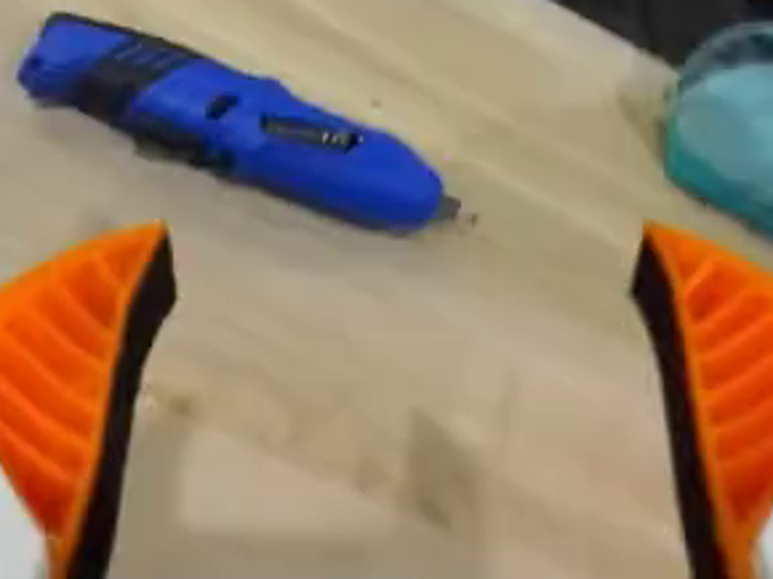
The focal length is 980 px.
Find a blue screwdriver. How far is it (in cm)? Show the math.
Pixel: (201, 110)
Opposite edges: (225, 174), (260, 79)
Size in pixels = √((260 − 225)² + (174 − 79)²) = 101 px
Actual size ≈ 5.2 cm
Depth = focal length × actual size / size in pixels = 980 × 5.2 / 101 = 50.5 cm
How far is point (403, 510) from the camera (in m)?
0.500
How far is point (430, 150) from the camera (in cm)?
58.1
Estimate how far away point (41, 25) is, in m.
0.519
